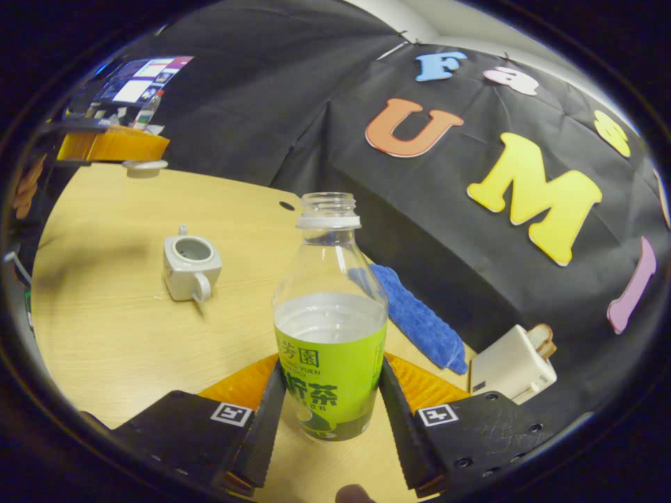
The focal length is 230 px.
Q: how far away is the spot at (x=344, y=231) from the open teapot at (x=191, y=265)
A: About 8.1 in
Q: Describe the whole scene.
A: A gripper with black and orange fingers is around a clear bottle with a green label on a light wooden table. A small white pot with a handle, a blue cloth and a toy-like toaster are also on the table. Black fabric hangs behind, decorated with large colourful letters.
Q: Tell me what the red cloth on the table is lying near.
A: The cloth is blue, not red; it's near the toaster.
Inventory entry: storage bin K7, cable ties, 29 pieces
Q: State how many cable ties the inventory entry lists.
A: 29 pieces
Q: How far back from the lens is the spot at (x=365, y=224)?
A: About 28.2 in
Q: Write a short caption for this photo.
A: Gripper around an uncapped bottle on a table
